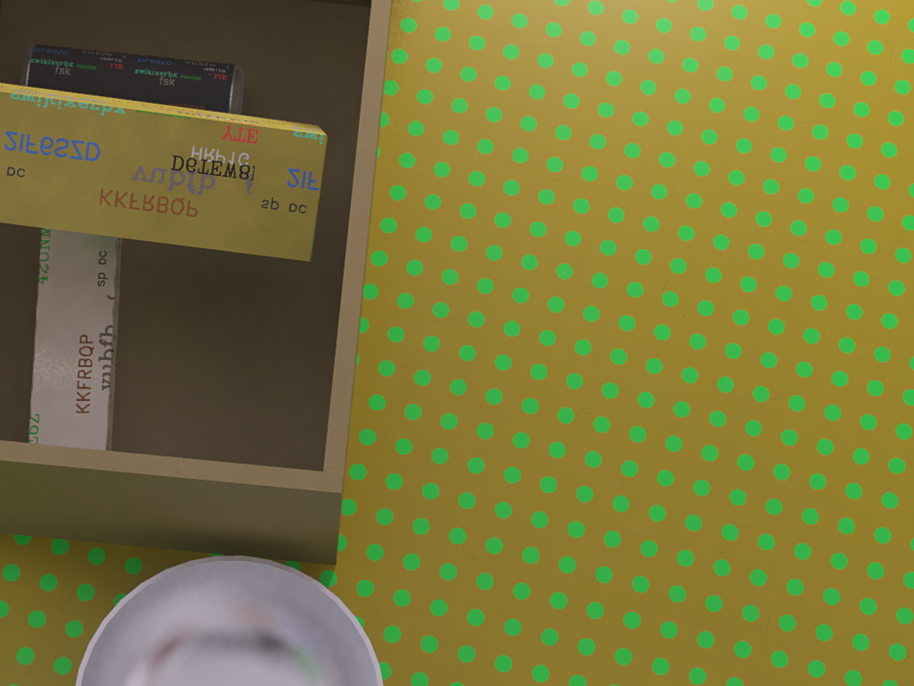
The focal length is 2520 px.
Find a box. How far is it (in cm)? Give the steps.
Location: (75, 340)
Opposite edges: (34, 336), (116, 341)
Apparent span = sqrt((116 - 34)^2 + (341 - 336)^2) = 82 px
Actual span ≈ 4.9 cm
Distance = focal length * actual span / apparent span = 2520 * 4.9 / 82 = 150.6 cm
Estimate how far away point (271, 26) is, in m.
1.624
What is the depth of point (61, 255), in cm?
152.5
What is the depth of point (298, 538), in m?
1.462
